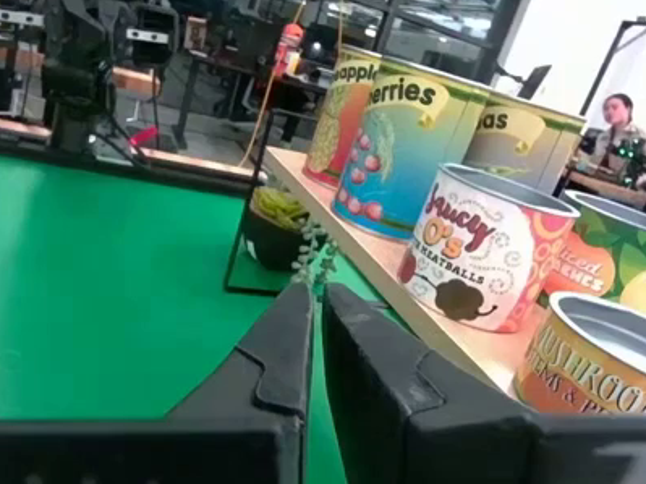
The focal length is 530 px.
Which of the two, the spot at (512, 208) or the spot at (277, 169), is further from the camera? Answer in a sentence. From the camera's viewpoint, the farther of the spot at (512, 208) and the spot at (277, 169) is the spot at (277, 169).
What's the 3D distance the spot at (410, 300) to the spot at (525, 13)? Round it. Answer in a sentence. The 3D distance between the spot at (410, 300) and the spot at (525, 13) comes to 596 centimeters.
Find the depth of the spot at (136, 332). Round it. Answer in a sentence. In this image, the depth of the spot at (136, 332) is roughly 41 centimeters.
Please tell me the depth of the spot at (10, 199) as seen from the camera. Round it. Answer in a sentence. From the viewpoint of this photo, the spot at (10, 199) is 55 centimeters away.
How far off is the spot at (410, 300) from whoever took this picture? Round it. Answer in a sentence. The picture puts the spot at (410, 300) at a depth of 25 centimeters.
